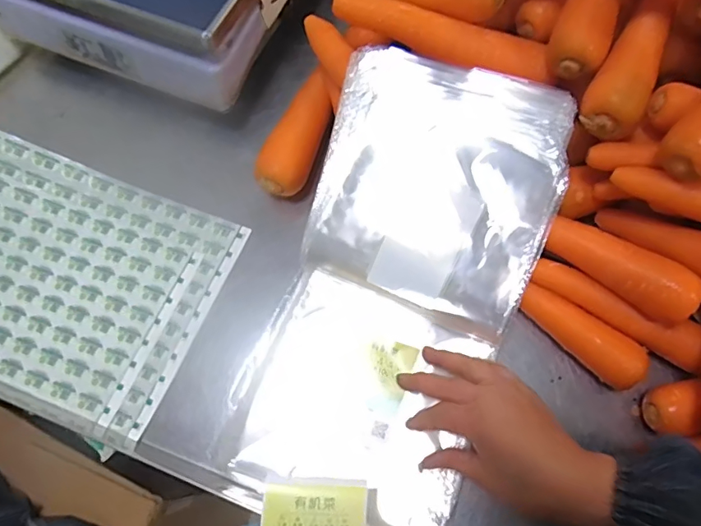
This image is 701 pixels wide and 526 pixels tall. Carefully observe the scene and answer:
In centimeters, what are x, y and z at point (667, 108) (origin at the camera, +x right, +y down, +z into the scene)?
(24.7, -12.1, 34.6)

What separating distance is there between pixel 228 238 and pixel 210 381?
0.136 m

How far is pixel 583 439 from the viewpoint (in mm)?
380

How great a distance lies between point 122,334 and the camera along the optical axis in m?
0.457

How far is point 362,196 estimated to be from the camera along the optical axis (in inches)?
16.02

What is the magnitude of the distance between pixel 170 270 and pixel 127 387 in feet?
0.360

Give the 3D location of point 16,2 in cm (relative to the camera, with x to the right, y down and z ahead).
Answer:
(-31.9, -25.1, 50.9)

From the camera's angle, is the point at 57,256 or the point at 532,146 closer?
the point at 532,146

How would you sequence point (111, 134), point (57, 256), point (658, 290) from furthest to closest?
point (111, 134), point (57, 256), point (658, 290)

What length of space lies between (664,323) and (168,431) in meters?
0.422

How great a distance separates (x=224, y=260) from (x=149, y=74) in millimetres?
201

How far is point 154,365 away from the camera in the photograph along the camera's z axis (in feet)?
1.463

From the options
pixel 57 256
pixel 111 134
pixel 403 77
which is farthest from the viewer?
pixel 111 134

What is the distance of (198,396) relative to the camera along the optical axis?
16.97 inches

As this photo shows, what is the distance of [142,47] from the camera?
480 millimetres

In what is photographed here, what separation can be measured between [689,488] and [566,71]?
1.056ft

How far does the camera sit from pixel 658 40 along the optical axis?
367 millimetres

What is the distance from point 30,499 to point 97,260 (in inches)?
14.53

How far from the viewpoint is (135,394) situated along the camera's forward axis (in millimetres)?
438

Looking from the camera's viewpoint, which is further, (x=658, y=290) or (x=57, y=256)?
(x=57, y=256)

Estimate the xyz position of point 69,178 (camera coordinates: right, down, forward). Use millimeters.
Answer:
(-274, -83, 511)

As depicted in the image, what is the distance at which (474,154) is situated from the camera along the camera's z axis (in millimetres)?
389

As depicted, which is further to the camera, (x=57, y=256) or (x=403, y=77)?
(x=57, y=256)
